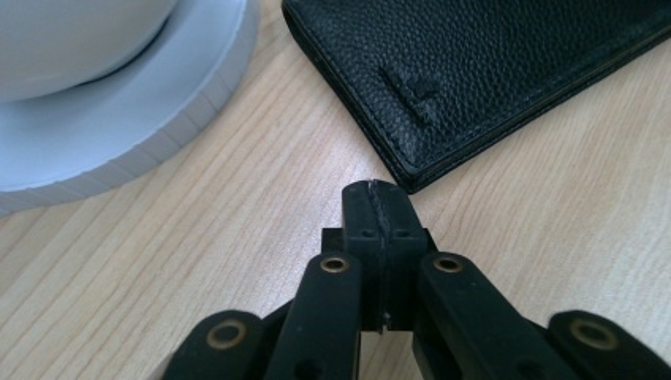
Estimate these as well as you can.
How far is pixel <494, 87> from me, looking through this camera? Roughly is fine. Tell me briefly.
Pixel <494, 87> is at a depth of 12 cm.
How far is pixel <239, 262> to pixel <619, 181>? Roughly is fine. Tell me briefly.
The distance separating pixel <239, 262> and pixel <619, 181> is roughly 14 cm.
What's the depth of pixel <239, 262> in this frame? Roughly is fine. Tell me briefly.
In this image, the depth of pixel <239, 262> is roughly 12 cm.
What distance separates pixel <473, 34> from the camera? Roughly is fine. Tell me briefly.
Seen from the camera, pixel <473, 34> lies at a depth of 13 cm.
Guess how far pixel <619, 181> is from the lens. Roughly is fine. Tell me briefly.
From where the picture was taken, pixel <619, 181> is about 12 cm away.
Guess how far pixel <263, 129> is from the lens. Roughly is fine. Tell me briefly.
Looking through the camera, pixel <263, 129> is about 14 cm away.
